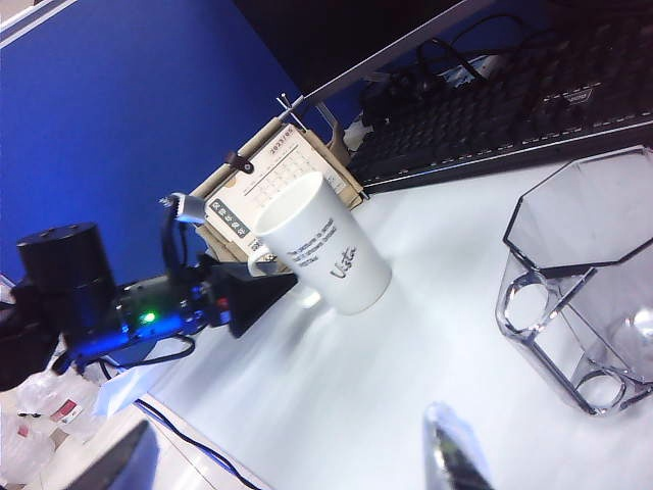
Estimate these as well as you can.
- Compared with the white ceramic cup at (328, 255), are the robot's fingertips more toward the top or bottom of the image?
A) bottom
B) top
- A
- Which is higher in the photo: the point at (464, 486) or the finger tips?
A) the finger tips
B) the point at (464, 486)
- A
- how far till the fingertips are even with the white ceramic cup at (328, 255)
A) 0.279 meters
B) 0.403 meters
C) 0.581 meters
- A
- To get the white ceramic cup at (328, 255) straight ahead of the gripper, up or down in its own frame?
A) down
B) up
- A
